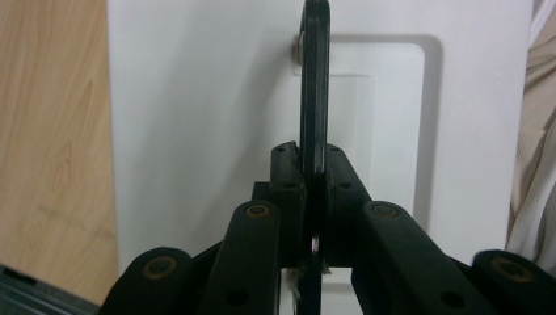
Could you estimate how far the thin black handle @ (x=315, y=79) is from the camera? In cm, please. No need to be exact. approx. 8 centimeters
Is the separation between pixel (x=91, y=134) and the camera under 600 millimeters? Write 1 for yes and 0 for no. 1
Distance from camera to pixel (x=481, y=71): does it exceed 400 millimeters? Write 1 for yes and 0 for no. 0
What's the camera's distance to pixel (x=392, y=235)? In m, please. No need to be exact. approx. 0.06 meters
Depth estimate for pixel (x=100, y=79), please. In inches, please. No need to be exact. approx. 12 inches
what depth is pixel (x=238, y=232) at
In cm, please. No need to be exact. approx. 7 centimeters
